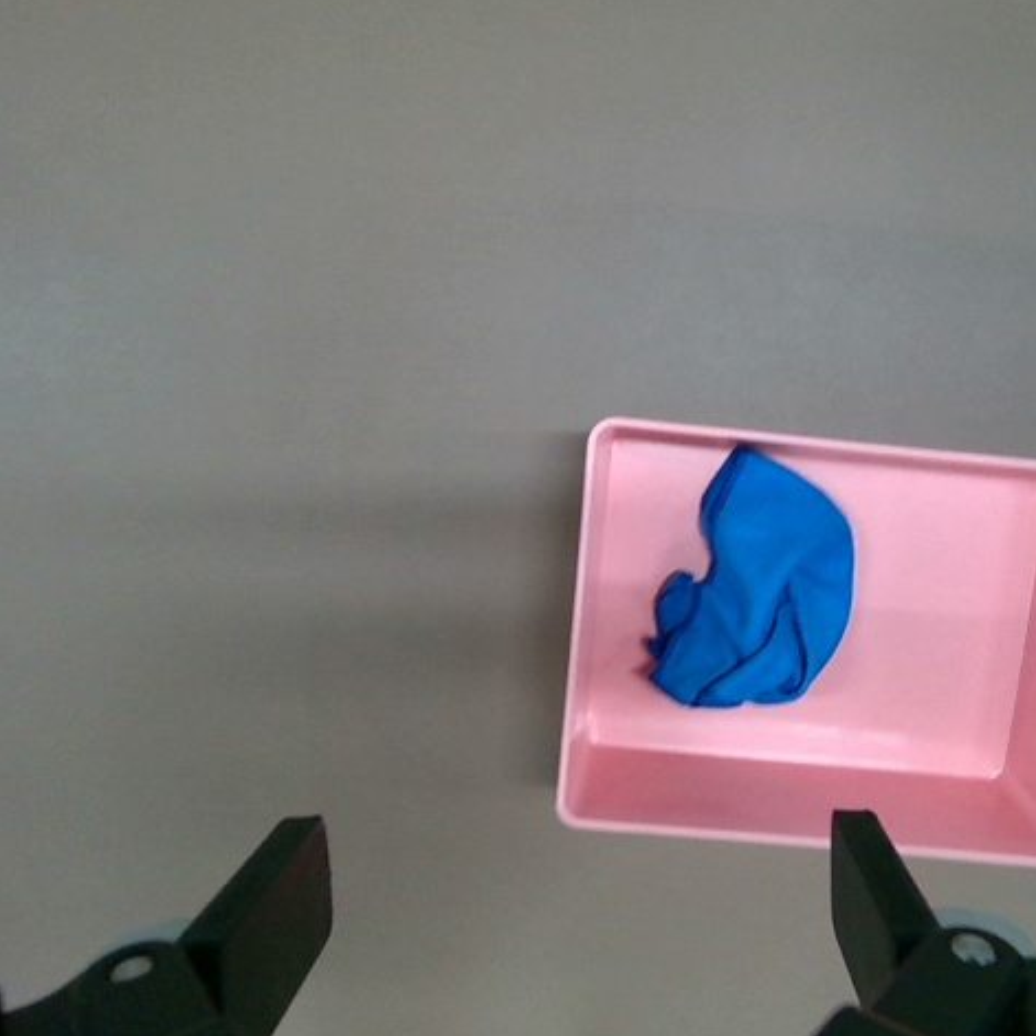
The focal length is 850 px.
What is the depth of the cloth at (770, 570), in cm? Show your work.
Physical size ~ 15.8 cm
Edges: (708, 704), (810, 485)
Apparent size = sqrt((810 - 708)**2 + (704 - 485)**2) = 242 px
Distance from the camera = focal length * physical size / apparent size = 850 * 15.8 / 242 = 55.5 cm
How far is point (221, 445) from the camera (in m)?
0.572
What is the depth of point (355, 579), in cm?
58.4
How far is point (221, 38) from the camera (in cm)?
53.8
